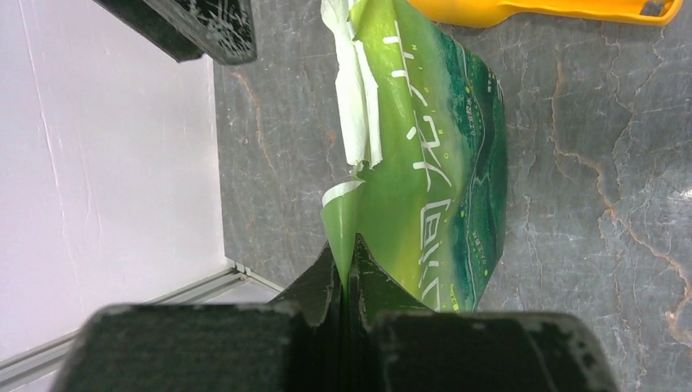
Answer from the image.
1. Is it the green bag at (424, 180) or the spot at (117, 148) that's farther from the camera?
The spot at (117, 148).
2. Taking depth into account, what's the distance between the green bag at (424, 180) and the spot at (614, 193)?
22.2 centimeters.
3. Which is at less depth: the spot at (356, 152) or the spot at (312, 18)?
The spot at (356, 152).
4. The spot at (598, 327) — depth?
32.5 centimeters.
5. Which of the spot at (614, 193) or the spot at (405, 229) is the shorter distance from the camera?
The spot at (405, 229).
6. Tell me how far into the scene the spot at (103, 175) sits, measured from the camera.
51.7 centimeters.
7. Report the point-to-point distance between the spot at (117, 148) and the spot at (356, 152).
51.2 centimeters.
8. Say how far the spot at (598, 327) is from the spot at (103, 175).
64.6 centimeters.
